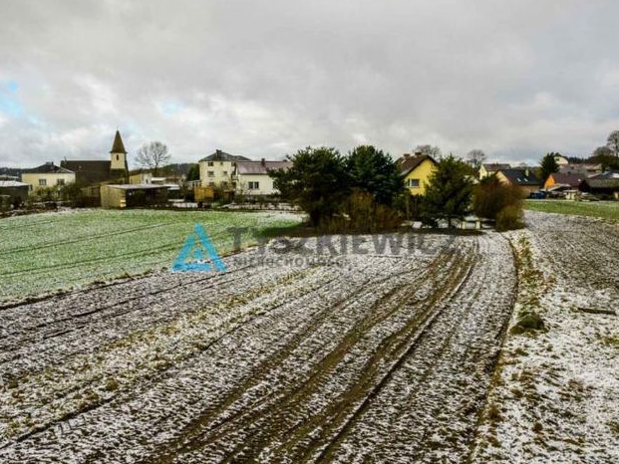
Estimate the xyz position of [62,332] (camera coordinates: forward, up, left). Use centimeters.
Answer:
(1045, -241, 591)

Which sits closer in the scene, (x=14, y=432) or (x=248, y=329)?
(x=14, y=432)

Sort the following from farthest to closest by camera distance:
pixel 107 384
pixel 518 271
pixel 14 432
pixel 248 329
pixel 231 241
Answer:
pixel 231 241, pixel 518 271, pixel 248 329, pixel 107 384, pixel 14 432

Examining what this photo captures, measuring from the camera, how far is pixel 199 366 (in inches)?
334

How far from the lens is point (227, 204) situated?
5717cm

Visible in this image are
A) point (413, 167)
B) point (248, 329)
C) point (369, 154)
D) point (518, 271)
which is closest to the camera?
point (248, 329)

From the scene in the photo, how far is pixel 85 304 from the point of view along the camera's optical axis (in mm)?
13042

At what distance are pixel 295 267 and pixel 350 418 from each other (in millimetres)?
12494

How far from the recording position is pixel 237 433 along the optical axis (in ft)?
20.3

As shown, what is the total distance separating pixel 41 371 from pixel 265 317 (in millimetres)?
5197

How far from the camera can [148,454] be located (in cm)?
571

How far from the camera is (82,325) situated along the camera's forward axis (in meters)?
11.0

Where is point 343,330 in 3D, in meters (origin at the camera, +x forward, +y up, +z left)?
(10.56, -2.40, -0.83)

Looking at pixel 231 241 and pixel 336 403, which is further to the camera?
pixel 231 241

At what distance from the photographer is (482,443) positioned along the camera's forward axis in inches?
231

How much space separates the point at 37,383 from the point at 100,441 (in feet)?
8.36

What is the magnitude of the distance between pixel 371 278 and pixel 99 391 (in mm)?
10932

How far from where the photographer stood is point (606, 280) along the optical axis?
15015mm

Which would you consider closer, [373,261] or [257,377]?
[257,377]

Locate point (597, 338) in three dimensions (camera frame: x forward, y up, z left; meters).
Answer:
(9.65, -2.39, -6.47)

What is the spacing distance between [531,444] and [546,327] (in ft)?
17.8

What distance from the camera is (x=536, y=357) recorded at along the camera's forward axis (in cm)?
866

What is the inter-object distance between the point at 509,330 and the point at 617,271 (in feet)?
29.9
